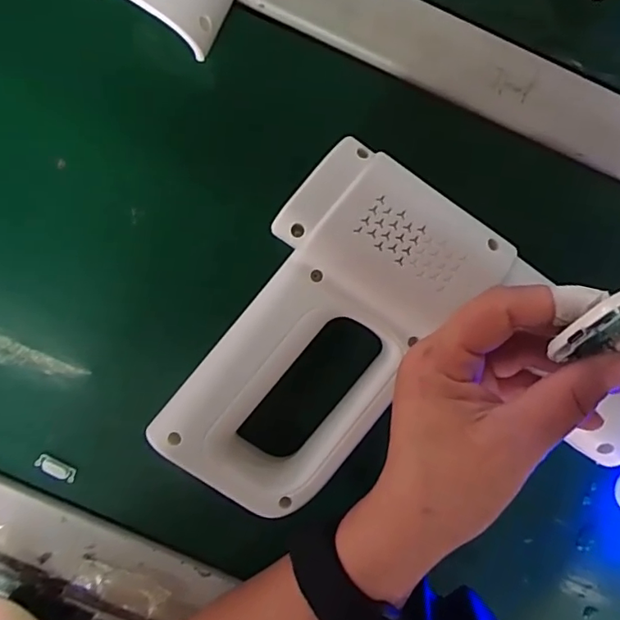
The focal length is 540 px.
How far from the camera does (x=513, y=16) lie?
0.358 metres

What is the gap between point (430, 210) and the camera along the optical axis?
0.252 meters

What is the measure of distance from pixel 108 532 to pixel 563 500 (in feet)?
0.893

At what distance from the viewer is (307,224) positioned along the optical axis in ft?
0.829

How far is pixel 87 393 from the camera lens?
31.9cm

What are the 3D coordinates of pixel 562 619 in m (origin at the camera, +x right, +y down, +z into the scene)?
(0.153, 0.187, 0.326)

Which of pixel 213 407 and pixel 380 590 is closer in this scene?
pixel 380 590

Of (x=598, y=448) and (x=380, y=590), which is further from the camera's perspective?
(x=598, y=448)

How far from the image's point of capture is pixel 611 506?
31.9 centimetres

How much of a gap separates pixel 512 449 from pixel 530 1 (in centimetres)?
30.6

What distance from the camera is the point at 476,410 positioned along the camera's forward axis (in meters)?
0.208

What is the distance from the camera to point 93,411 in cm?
31.9

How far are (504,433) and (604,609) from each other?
0.208 metres

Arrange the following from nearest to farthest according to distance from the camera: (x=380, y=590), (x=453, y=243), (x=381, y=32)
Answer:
(x=380, y=590), (x=453, y=243), (x=381, y=32)

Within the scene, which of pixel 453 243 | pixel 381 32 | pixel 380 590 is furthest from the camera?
pixel 381 32

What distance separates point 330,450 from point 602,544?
18.8 centimetres

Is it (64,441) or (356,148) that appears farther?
(64,441)

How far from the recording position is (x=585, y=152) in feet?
1.012

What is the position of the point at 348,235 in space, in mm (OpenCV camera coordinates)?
(18, -35, 251)

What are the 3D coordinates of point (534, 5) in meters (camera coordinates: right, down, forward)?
(0.147, -0.200, 0.354)

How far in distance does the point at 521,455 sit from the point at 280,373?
123 mm

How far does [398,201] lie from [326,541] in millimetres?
159

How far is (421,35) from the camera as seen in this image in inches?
11.88
